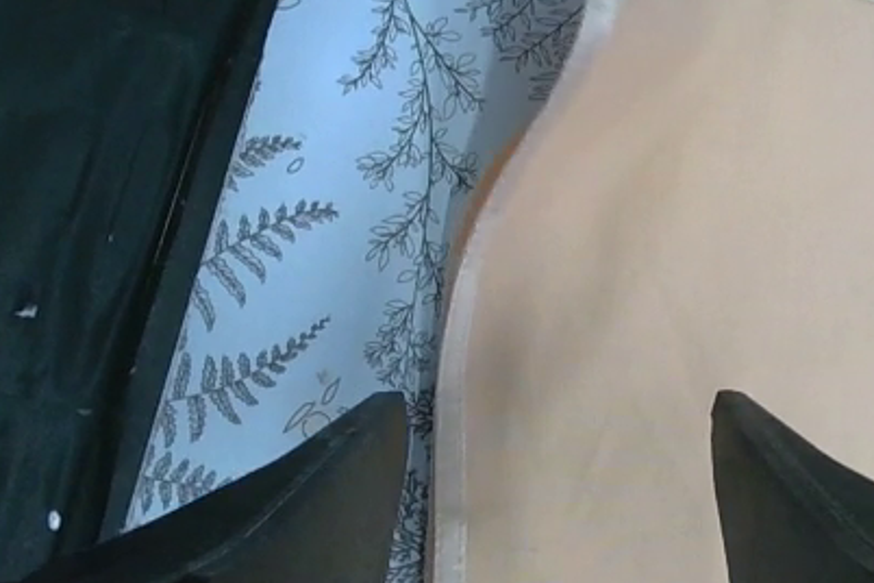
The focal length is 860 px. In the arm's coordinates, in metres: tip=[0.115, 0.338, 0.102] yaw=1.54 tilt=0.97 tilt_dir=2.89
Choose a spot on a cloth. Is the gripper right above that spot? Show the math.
Cloth: pixel (444, 1)
Where the gripper would land: (462, 393)
Offset right in the picture ≈ -0.007 m
Offset up in the picture ≈ 0.108 m
Picture right, in the arm's axes = (cos(yaw), sin(yaw)) = (cos(1.54), sin(1.54)) = (0.031, 1.000)
Picture up, in the arm's axes = (-sin(yaw), cos(yaw)) = (-1.000, 0.031)
Move = offset right × picture right + offset up × picture up = -0.007 × (0.031, 1.000) + 0.108 × (-1.000, 0.031) = (-0.108, -0.004) m
New position = tip + move = (0.115, 0.338) + (-0.108, -0.004) = (0.007, 0.334) m
Length of the move = √((-0.108)² + (-0.004)²) = 0.108 m
Lined up (within 0.02 m)? 0.108 ≥ 0.02, so no
